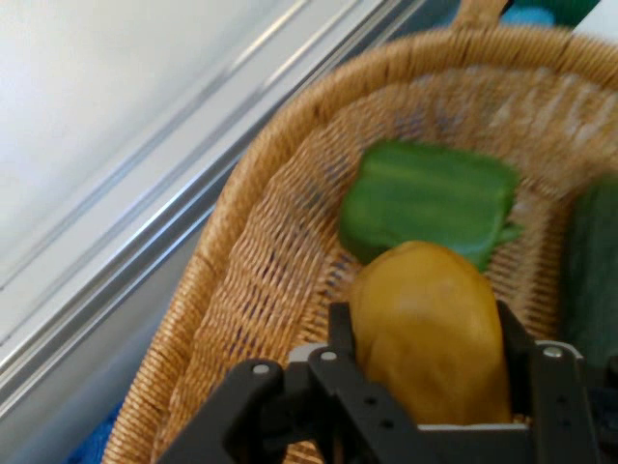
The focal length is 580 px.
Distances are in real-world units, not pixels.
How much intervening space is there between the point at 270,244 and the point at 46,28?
0.217m

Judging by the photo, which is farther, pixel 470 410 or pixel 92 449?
pixel 92 449

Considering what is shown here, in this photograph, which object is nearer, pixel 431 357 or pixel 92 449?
pixel 431 357

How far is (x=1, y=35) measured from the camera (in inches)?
14.59

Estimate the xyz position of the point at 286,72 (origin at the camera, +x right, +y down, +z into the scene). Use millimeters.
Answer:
(-17, -115, 422)

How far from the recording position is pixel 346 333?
0.157 metres

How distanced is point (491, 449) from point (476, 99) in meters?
0.256

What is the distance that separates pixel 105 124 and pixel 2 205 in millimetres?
89

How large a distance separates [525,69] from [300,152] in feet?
0.412

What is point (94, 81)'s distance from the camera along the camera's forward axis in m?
0.420

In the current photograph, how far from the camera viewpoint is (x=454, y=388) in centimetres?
14.2

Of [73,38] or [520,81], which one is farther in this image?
[73,38]

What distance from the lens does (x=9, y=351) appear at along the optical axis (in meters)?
0.373

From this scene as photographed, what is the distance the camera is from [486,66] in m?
0.310

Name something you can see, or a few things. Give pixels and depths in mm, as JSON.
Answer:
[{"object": "green bell pepper", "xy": [424, 207], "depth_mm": 273}, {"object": "long dark cucumber", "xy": [591, 270], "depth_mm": 278}]

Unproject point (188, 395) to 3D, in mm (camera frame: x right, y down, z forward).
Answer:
(-58, 80, 284)

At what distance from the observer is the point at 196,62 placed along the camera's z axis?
43.8 centimetres

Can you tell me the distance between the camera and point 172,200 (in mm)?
396
